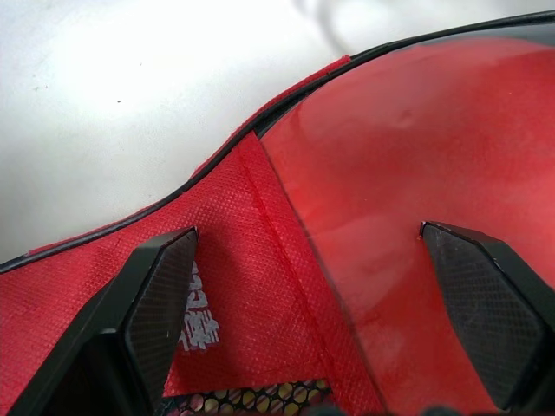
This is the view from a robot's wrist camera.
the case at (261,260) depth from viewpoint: 10.7 cm
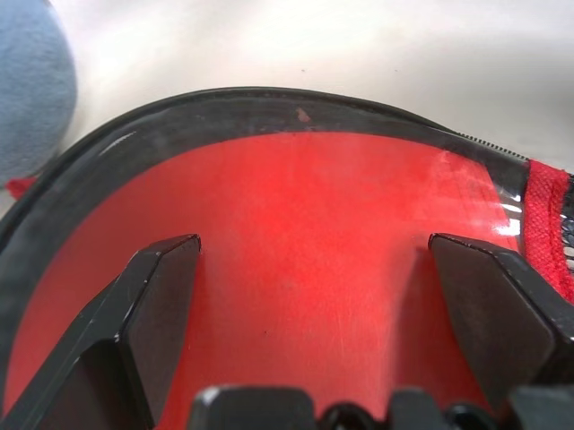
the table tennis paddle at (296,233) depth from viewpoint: 10.9 cm
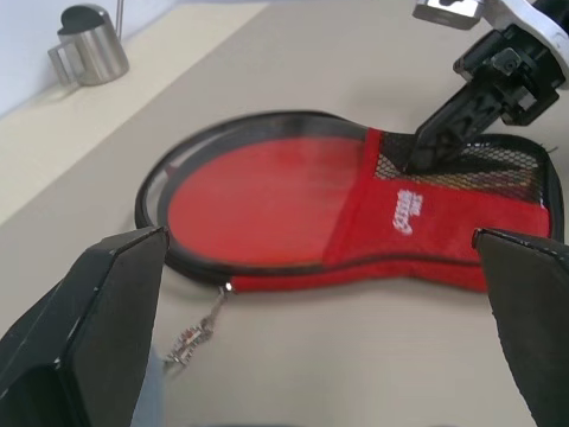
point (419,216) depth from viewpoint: 31.1 cm
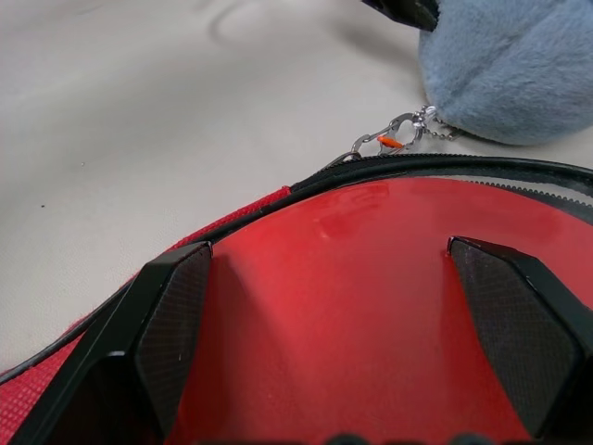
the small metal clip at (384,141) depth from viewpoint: 16.3 cm
